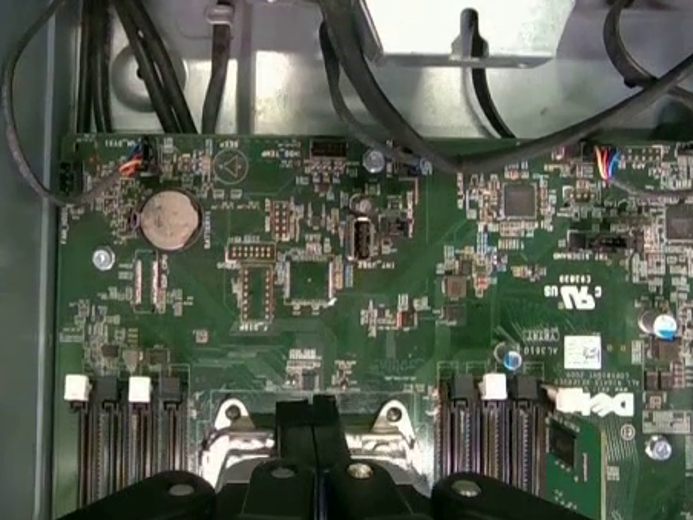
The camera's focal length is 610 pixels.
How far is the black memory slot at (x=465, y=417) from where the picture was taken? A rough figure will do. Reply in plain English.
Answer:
I'd say 0.21 m.
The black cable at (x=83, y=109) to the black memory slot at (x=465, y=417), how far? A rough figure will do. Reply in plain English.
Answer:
Straight line: 0.17 m.
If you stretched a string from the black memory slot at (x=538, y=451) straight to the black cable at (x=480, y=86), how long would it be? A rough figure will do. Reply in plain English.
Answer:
I'd say 0.13 m.
